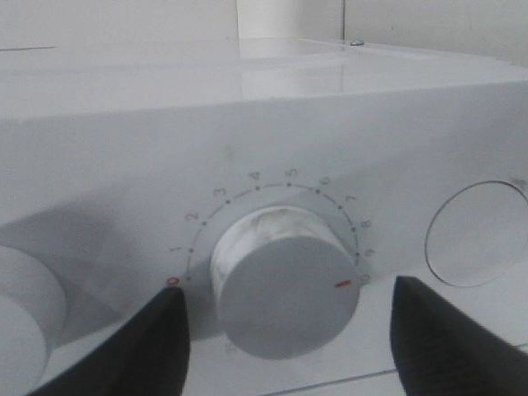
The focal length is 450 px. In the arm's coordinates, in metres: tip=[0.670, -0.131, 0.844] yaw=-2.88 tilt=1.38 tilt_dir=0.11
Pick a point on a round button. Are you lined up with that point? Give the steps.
Round button: pixel (479, 233)
Going straight down, the gripper lands at: (278, 315)
Error right in the picture ≈ -0.006 m (measured in the arm's xy plane; from this camera angle, the point appears right of the landing spot)
Error up in the picture ≈ 0.018 m
Picture right, in the arm's axes = (cos(yaw), sin(yaw)) = (cos(-2.88), sin(-2.88)) = (-0.966, -0.259)
Picture up, in the arm's axes = (-sin(yaw), cos(yaw)) = (0.259, -0.966)
Move = error right * picture right + error up * picture up = -0.006 * (-0.966, -0.259) + 0.018 * (0.259, -0.966) = (0.010, -0.016) m
Goal = tip + move = (0.670, -0.131) + (0.010, -0.016) = (0.680, -0.147) m
Length of the move = sqrt(0.010^2 + (-0.016)^2) = 0.019 m
Lined up (within 0.02 m)? 0.019 < 0.02, so yes
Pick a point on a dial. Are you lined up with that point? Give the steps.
Dial: pixel (282, 286)
Going straight down, the gripper lands at: (278, 315)
Error right in the picture ≈ 0.007 m
Error up in the picture ≈ 0.012 m
Picture right, in the arm's axes = (cos(yaw), sin(yaw)) = (cos(-2.88), sin(-2.88)) = (-0.966, -0.259)
Picture up, in the arm's axes = (-sin(yaw), cos(yaw)) = (0.259, -0.966)
Move = error right * picture right + error up * picture up = 0.007 * (-0.966, -0.259) + 0.012 * (0.259, -0.966) = (-0.004, -0.013) m
Goal = tip + move = (0.670, -0.131) + (-0.004, -0.013) = (0.666, -0.144) m
Length of the move = sqrt((-0.004)^2 + (-0.013)^2) = 0.014 m
Lined up (within 0.02 m)? 0.014 < 0.02, so yes
